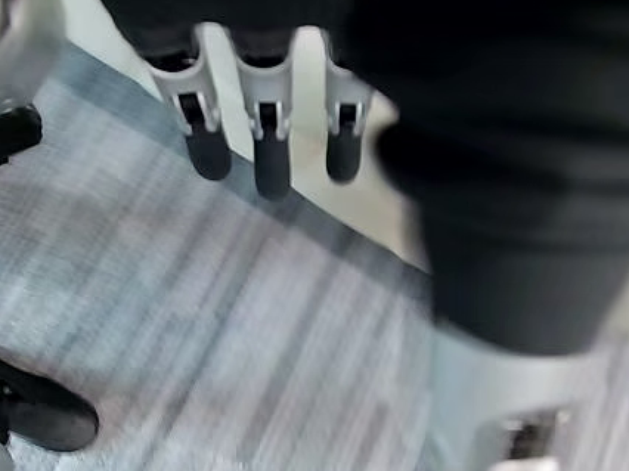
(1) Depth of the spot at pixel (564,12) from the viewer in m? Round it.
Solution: 0.08
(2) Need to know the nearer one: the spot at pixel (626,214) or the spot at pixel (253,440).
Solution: spot at pixel (626,214)
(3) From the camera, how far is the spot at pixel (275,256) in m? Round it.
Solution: 0.65
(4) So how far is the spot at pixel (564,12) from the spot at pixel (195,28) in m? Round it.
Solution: 0.08
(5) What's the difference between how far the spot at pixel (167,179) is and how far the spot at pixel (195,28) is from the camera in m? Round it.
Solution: 0.50
